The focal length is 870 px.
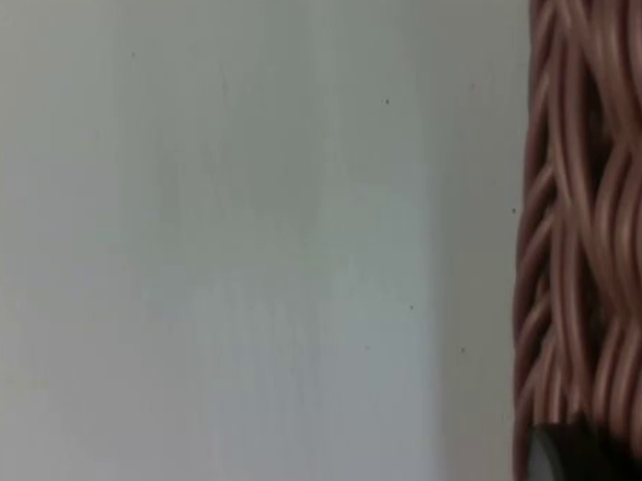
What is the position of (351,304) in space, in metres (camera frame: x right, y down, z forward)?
(0.009, 0.018, 0.247)

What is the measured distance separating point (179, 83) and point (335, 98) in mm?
44

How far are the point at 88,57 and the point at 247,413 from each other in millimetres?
102

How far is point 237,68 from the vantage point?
8.84 inches

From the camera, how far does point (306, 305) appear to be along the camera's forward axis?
24.1 centimetres

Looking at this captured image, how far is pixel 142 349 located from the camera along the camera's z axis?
0.222 meters

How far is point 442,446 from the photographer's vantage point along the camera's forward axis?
266 mm

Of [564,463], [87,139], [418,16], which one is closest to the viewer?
[564,463]

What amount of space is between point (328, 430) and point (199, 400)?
0.041 metres

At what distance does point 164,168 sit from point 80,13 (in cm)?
4.2

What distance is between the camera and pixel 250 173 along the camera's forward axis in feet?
0.753

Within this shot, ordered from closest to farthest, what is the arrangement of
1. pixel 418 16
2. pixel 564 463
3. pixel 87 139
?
pixel 564 463 < pixel 87 139 < pixel 418 16

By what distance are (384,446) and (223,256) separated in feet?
0.252

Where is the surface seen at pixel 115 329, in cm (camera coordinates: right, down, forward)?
(-5.2, 2.3, 21.9)

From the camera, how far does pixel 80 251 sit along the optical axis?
0.699 ft

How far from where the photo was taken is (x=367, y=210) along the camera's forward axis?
9.66 inches

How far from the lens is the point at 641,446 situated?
4.81 inches

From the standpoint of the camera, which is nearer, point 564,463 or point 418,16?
point 564,463

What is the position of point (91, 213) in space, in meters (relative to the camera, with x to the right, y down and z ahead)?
(-0.057, -0.007, 0.213)

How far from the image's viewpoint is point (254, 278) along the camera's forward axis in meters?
0.233

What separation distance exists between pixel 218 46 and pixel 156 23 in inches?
0.65

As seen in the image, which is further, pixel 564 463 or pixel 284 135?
pixel 284 135
